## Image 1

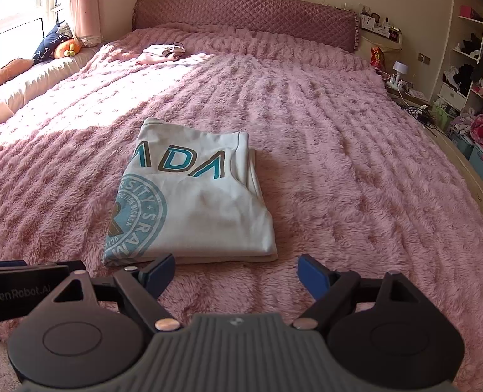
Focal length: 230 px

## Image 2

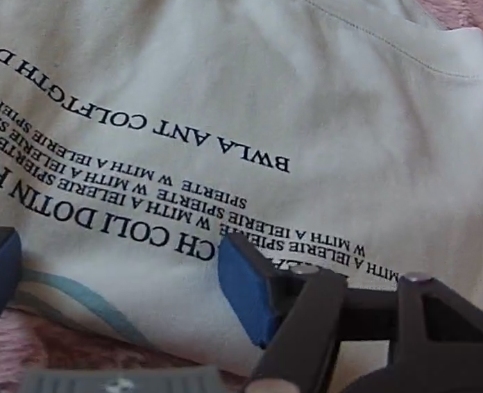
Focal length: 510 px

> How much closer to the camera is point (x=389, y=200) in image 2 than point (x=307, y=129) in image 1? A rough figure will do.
0.4 m.
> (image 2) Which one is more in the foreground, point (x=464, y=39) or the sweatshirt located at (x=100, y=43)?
The sweatshirt located at (x=100, y=43).
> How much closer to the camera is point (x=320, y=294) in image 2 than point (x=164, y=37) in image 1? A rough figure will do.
1.3 m.
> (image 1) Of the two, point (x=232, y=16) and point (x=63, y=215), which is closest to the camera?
Point (x=63, y=215).
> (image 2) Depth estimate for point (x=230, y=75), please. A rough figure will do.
0.2 m.
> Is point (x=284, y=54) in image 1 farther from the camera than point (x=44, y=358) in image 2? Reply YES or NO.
YES.
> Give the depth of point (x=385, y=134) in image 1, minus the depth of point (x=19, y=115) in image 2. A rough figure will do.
0.5 m.
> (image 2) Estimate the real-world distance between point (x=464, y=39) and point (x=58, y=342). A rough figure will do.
0.3 m.
